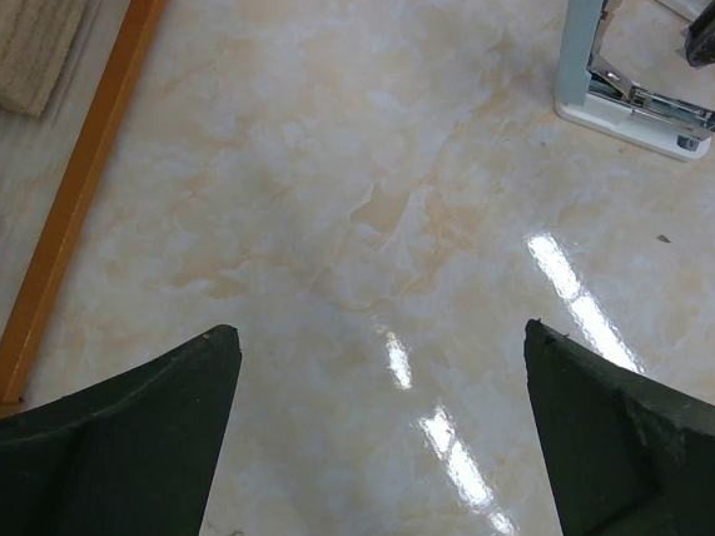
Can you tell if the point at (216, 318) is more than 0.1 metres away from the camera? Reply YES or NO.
YES
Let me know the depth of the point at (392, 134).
33 centimetres
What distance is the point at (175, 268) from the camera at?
32 centimetres
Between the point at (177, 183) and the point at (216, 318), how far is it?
9 centimetres
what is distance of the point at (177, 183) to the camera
33 centimetres
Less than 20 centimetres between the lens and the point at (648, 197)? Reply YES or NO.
NO
